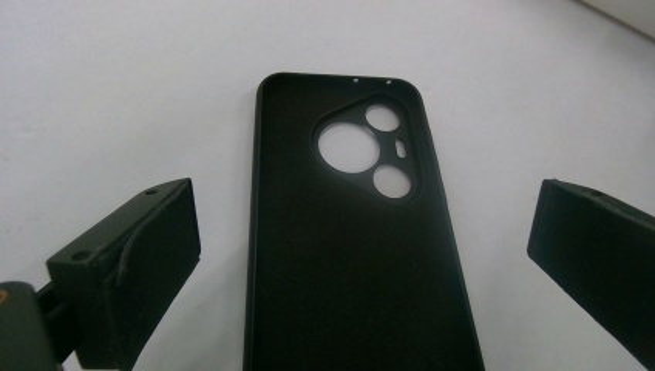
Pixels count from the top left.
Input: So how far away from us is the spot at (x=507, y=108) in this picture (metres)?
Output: 0.185
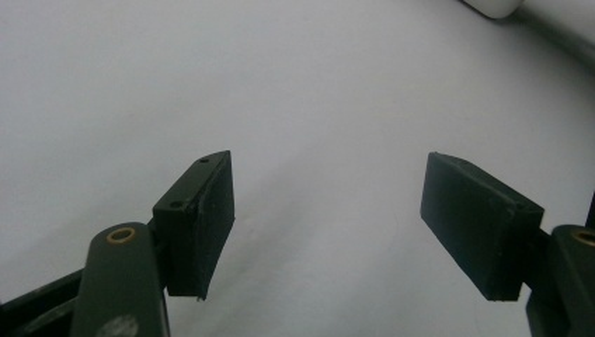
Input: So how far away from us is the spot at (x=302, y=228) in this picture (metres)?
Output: 0.160
